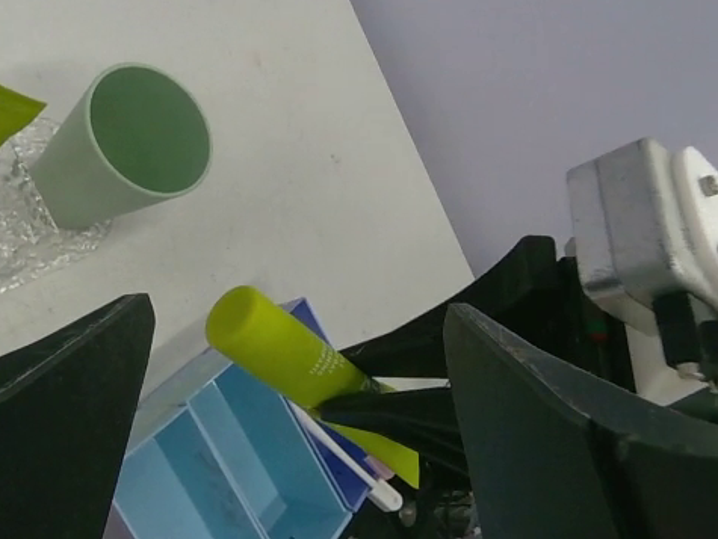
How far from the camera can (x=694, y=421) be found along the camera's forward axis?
8.1 cm

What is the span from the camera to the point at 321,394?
0.259 meters

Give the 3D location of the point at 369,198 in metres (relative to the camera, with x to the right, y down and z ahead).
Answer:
(0.012, -0.088, 0.734)

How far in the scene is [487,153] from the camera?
2.726ft

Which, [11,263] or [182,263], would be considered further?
[182,263]

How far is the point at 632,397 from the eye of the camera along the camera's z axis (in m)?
0.091

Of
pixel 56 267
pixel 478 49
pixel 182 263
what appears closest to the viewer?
pixel 56 267

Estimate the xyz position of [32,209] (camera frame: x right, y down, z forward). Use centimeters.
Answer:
(-23.7, -4.4, 41.3)

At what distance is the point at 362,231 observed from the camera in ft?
2.325

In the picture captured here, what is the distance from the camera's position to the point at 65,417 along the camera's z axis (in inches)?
3.88

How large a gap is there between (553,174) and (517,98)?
0.110m

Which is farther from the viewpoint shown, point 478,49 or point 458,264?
point 458,264

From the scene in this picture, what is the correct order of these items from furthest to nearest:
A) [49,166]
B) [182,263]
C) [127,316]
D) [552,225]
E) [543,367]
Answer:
[552,225], [182,263], [49,166], [127,316], [543,367]

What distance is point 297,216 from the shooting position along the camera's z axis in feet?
2.061

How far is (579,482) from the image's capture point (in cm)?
7.5

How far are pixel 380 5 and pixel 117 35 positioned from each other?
430 millimetres

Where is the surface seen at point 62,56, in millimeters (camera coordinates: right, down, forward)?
(-240, -173, 456)

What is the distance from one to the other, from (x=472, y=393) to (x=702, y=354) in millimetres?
58

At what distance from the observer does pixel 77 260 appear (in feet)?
1.424

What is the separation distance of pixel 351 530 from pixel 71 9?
543mm

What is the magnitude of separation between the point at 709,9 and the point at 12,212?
70.5cm

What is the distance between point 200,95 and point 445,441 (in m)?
0.430

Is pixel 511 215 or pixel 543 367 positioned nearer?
pixel 543 367
